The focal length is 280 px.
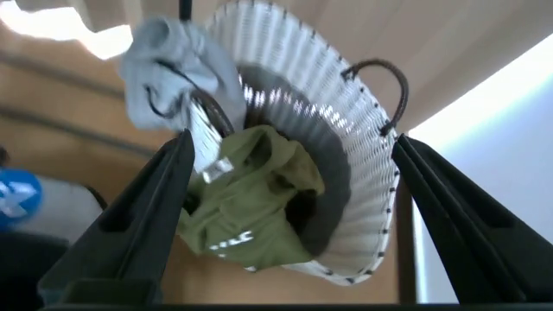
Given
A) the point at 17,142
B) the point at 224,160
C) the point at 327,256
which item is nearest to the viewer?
the point at 224,160

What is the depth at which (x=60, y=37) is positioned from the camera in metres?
0.802

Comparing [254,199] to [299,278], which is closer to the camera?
[254,199]

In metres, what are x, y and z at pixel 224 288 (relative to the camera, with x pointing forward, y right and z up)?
(0.673, -0.119, -0.319)

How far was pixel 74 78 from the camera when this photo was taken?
2.525 ft

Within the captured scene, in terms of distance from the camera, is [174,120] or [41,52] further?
[41,52]

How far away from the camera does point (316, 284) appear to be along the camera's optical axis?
74.5 cm

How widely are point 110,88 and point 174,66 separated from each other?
0.571 meters

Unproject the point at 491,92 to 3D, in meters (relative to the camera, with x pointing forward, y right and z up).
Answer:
(0.741, 0.583, 0.171)

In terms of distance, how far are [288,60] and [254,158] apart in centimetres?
36.8

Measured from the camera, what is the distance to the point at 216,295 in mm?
662

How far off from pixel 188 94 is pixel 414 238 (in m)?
0.780

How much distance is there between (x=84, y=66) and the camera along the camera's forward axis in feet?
2.592

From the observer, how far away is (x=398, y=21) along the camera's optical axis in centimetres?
76.6

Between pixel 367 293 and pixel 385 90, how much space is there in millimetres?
619

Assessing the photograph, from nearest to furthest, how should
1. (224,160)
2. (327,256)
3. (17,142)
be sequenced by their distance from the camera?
(224,160) → (327,256) → (17,142)

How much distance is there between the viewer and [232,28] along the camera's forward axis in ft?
1.831

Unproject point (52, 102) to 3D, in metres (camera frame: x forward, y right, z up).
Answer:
(0.731, -0.583, 0.143)

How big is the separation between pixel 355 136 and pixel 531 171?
0.442 m

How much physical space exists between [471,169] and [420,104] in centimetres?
27.5

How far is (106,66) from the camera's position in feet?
2.656

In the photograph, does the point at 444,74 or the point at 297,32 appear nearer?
the point at 297,32

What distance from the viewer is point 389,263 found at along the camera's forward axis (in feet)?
2.761
